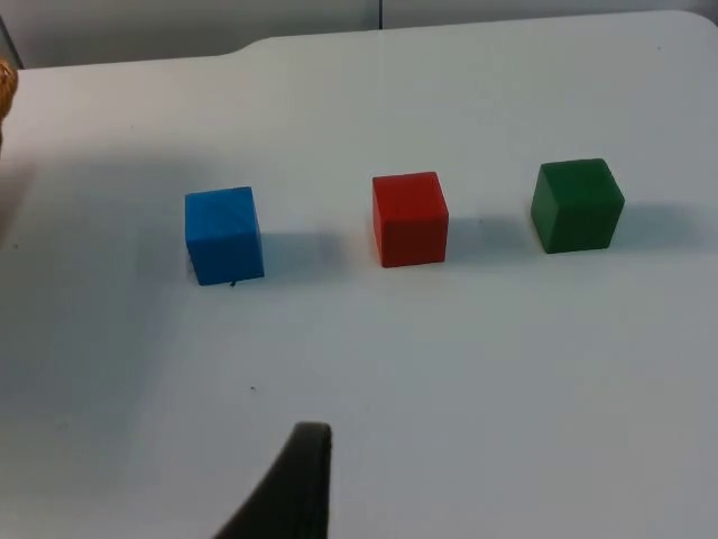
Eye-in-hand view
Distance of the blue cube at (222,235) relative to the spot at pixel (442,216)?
15.5 cm
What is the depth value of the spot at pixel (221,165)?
60.7 cm
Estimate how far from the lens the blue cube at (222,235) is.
47.7 cm
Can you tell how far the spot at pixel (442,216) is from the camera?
48.5 cm
